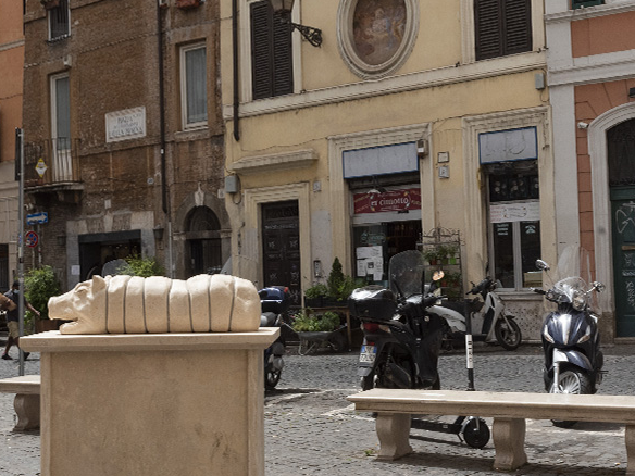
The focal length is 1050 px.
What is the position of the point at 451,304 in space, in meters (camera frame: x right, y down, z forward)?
(2.09, 1.04, 16.49)

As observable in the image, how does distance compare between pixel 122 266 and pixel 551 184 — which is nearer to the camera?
pixel 122 266

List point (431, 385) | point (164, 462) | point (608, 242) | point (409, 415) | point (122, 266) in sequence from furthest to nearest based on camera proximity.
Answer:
point (608, 242)
point (122, 266)
point (431, 385)
point (409, 415)
point (164, 462)

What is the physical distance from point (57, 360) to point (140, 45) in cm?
2005

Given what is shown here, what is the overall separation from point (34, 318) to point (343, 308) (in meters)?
6.57

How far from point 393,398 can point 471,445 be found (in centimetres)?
90

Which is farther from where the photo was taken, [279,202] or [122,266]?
[279,202]

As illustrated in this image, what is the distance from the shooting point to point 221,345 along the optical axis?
15.0 feet

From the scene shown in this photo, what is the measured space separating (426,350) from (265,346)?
4.46 meters

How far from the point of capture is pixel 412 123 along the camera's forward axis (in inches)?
759

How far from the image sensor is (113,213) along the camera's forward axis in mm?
24558

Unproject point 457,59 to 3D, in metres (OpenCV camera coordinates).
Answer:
(2.47, -3.16, 18.81)

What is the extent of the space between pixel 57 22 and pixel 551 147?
13947mm

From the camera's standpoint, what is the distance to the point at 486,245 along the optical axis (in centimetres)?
1836

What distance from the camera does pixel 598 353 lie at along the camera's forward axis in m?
8.53

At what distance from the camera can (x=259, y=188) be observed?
2176cm

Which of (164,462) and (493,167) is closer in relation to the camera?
(164,462)

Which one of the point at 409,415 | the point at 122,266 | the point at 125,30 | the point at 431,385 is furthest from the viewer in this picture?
the point at 125,30

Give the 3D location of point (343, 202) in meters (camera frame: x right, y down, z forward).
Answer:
(0.49, -0.68, 20.28)

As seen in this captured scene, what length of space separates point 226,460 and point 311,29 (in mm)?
16838

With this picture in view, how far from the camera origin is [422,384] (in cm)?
901

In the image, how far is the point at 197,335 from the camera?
180 inches

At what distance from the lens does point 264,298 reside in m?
11.7
